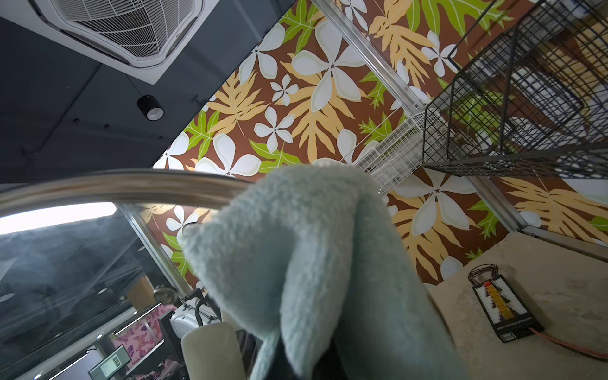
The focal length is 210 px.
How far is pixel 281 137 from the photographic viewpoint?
768 mm

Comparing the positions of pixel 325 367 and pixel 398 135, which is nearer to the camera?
pixel 325 367

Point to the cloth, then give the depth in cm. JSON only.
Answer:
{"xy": [313, 262], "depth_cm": 6.1}

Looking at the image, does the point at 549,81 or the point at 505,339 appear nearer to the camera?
the point at 549,81

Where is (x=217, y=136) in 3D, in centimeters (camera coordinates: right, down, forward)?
(-32.8, -19.1, 81.8)

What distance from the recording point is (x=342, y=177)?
6.7cm

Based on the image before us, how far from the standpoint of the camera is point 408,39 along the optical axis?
506mm

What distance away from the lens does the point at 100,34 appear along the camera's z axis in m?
1.466

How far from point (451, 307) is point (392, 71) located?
2.114 ft

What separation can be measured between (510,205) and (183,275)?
114.2cm

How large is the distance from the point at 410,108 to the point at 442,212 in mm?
319

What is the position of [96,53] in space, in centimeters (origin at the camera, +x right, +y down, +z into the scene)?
(-150.3, -92.5, 154.5)

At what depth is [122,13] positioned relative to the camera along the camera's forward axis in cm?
145.6

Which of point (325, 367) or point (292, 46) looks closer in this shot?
point (325, 367)

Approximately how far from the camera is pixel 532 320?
14.58 inches

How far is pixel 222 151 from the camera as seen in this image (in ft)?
2.674

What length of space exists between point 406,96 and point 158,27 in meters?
2.037

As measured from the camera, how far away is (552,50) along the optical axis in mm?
271
